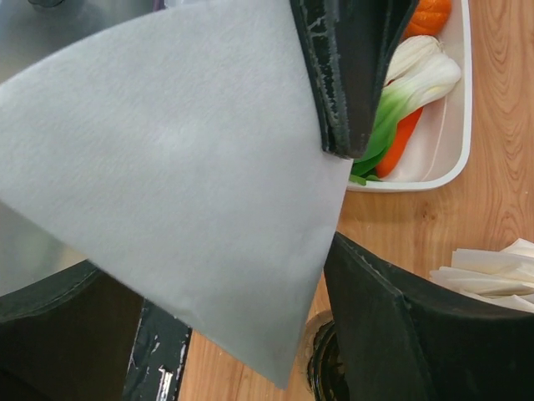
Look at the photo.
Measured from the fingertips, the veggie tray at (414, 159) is 42.0cm away.
